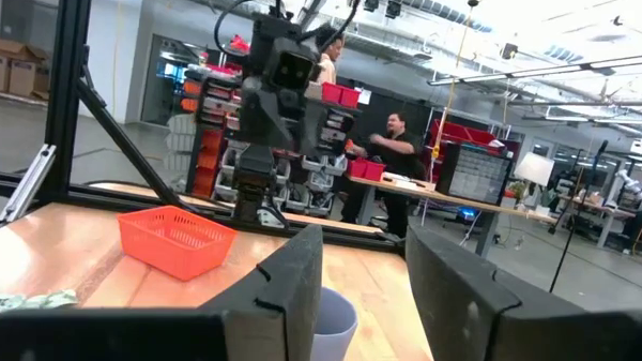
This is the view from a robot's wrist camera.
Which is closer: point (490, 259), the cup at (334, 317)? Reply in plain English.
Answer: The cup at (334, 317), I think.
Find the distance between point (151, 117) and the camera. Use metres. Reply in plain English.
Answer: Looks like 4.9 metres.
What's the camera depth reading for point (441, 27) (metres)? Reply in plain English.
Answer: I'd estimate 4.5 metres.
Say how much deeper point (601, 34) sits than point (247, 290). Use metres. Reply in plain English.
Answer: 3.7 metres farther.
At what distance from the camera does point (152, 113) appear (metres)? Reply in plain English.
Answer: Its depth is about 4.8 metres.
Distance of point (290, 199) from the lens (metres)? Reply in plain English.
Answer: 2.4 metres or so.
